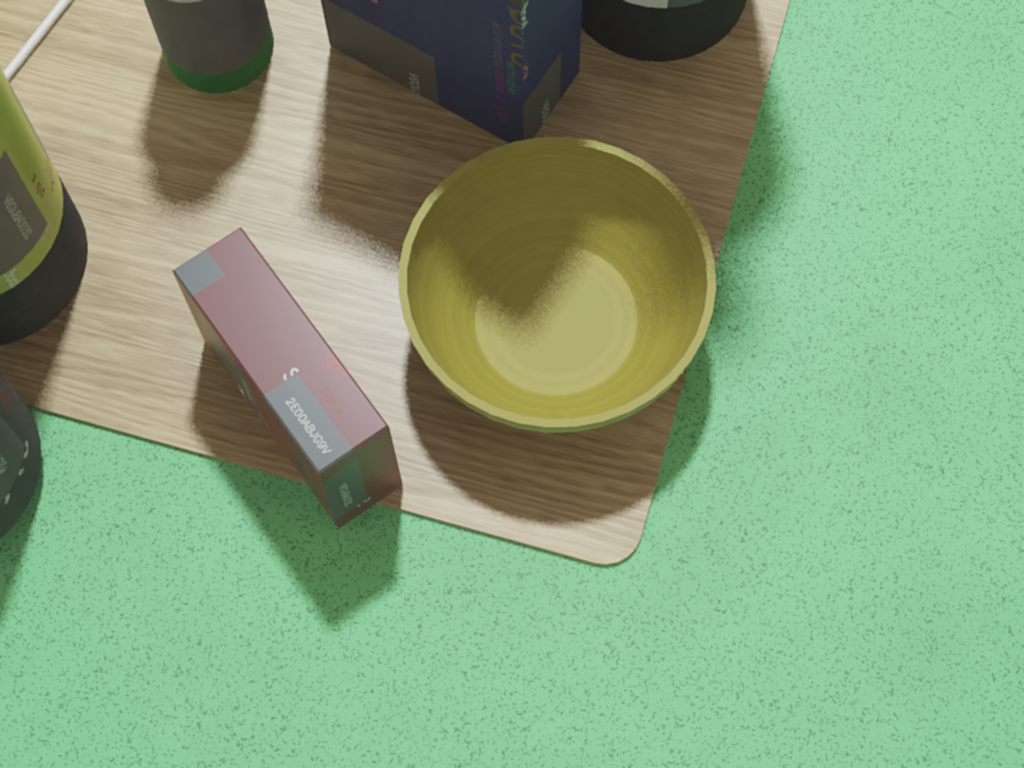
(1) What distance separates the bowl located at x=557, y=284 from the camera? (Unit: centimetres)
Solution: I'd estimate 69.6 cm.
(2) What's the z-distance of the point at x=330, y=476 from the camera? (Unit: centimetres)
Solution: Looks like 61.5 cm.
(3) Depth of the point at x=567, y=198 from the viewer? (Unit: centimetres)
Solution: The point at x=567, y=198 sits about 69.4 cm away.
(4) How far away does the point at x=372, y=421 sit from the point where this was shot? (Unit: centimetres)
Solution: I'd estimate 61.1 cm.
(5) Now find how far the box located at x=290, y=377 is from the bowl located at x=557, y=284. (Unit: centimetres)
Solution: Roughly 12.7 cm in a straight line.
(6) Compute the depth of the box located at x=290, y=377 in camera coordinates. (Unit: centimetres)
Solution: The box located at x=290, y=377 sits about 61.8 cm away.
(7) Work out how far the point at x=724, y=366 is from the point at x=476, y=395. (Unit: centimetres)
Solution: Around 9.8 cm.
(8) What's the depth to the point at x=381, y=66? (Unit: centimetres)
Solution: Its depth is about 72.7 cm.
